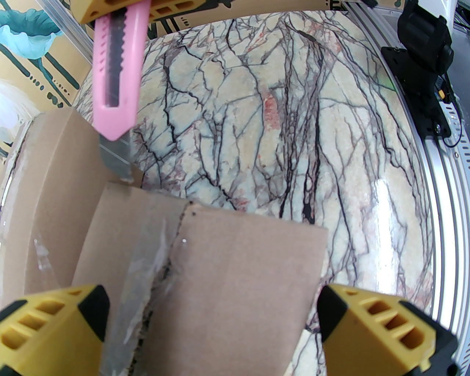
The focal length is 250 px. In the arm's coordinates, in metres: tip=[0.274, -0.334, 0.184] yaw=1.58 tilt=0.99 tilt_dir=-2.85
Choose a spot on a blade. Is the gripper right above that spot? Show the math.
Blade: at (115, 161)
Going straight down, the gripper lands at: (264, 290)
Error right in the image ≈ -0.039 m
Error up in the image ≈ 0.061 m
Image right, in the arm's axes = (cos(yaw), sin(yaw)) = (cos(1.58), sin(1.58)) = (-0.009, 1.000)
Image up, in the arm's axes = (-sin(yaw), cos(yaw)) = (-1.000, -0.009)
Move = error right * image right + error up * image up = -0.039 * (-0.009, 1.000) + 0.061 * (-1.000, -0.009) = (-0.061, -0.040) m
Goal = tip + move = (0.274, -0.334) + (-0.061, -0.040) = (0.213, -0.374) m
Length of the move = sqrt((-0.061)^2 + (-0.040)^2) = 0.073 m
Lined up (within 0.02 m)? 0.073 >= 0.02, so no
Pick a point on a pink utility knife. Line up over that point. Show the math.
Pink utility knife: at (117, 69)
Going straight down, the gripper lands at: (264, 290)
Error right in the image ≈ -0.022 m
Error up in the image ≈ 0.091 m
Image right, in the arm's axes = (cos(yaw), sin(yaw)) = (cos(1.58), sin(1.58)) = (-0.009, 1.000)
Image up, in the arm's axes = (-sin(yaw), cos(yaw)) = (-1.000, -0.009)
Move = error right * image right + error up * image up = -0.022 * (-0.009, 1.000) + 0.091 * (-1.000, -0.009) = (-0.091, -0.023) m
Goal = tip + move = (0.274, -0.334) + (-0.091, -0.023) = (0.183, -0.357) m
Length of the move = sqrt((-0.091)^2 + (-0.023)^2) = 0.094 m
Lined up before moving (within 0.02 m)? 0.094 >= 0.02, so no
